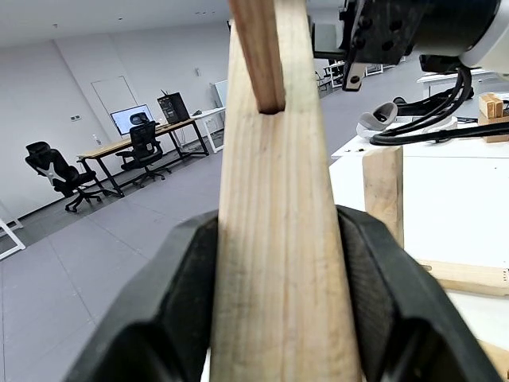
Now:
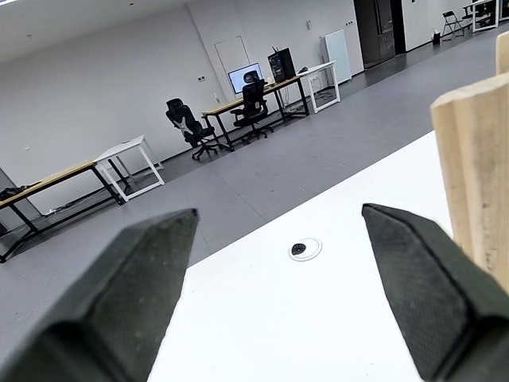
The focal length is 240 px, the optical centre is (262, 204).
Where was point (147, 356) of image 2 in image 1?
on the gripper
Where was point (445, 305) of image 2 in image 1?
on the gripper
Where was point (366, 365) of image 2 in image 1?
out of view
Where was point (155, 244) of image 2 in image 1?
on the gripper
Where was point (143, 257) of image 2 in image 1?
on the gripper
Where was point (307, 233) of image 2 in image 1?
hidden
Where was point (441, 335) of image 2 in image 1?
on the gripper
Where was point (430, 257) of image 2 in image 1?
on the gripper
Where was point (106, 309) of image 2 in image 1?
on the gripper
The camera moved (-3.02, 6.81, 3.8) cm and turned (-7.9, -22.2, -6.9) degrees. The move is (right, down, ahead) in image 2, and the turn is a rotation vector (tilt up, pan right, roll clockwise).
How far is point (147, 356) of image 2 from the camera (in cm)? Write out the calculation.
Same point in image 1: it moves with the camera, so can't triangulate
Depth ≈ 6.3 cm
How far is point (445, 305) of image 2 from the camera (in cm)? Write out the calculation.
Same point in image 1: it moves with the camera, so can't triangulate
Depth ≈ 5.4 cm
